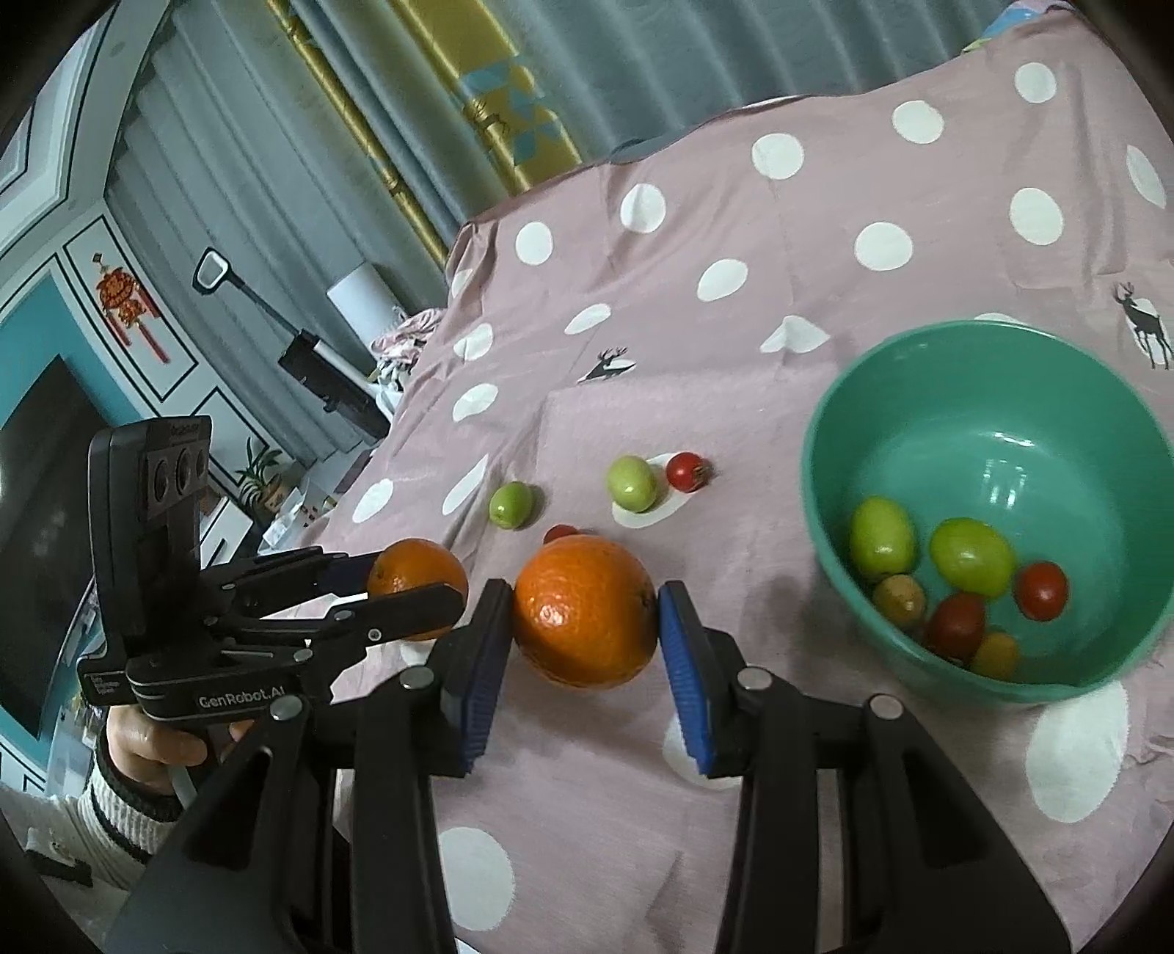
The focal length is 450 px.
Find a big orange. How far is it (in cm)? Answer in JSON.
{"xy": [585, 601], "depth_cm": 10.6}
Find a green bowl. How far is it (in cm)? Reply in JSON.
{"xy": [939, 409], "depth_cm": 20.9}
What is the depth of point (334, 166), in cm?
93.2
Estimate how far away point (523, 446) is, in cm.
41.0
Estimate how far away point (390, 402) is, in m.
0.83
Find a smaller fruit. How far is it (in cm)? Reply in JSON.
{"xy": [511, 505], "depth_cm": 35.6}
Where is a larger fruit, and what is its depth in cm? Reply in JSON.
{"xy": [972, 555], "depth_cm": 14.8}
